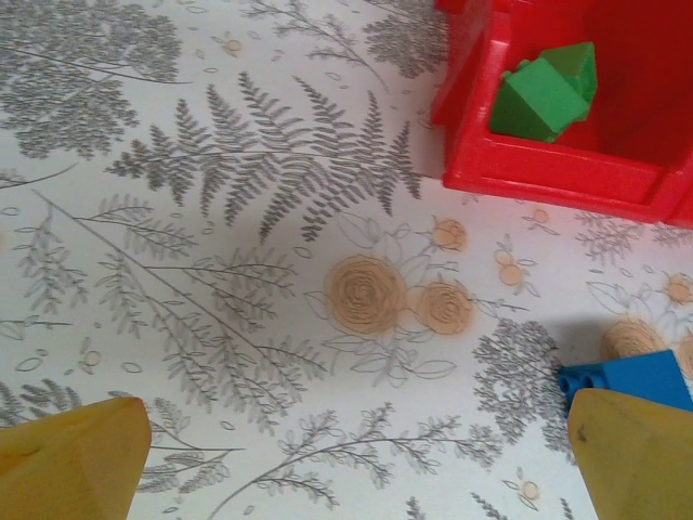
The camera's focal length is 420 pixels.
Query: If the green plastic toy brick @ column 547, row 94 gets towed away from the middle of the image, which side goes last, left or right?
A: right
B: left
Result: B: left
Query: Which direction, right or left, do you sweep the green plastic toy brick @ column 547, row 94 to get it farther from the gripper, as the camera sees it?
A: left
B: right
Result: B: right
Query: If the camera rolled a full turn around its lens axis, which side of the image would the blue brick @ column 648, row 376 be on, right or left?
A: right
B: left
Result: A: right
